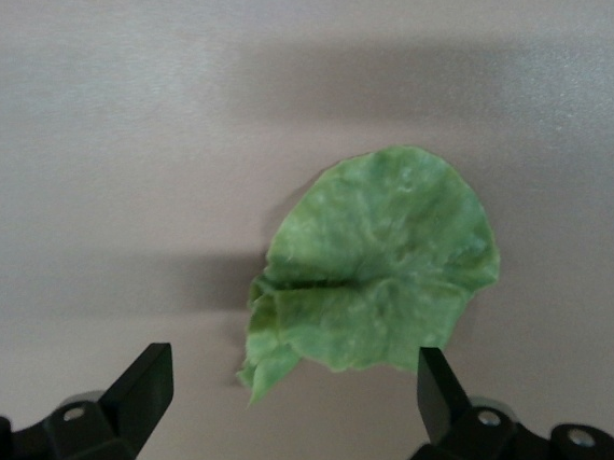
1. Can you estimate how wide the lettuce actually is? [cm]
12.3
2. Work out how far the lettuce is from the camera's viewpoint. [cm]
20.6
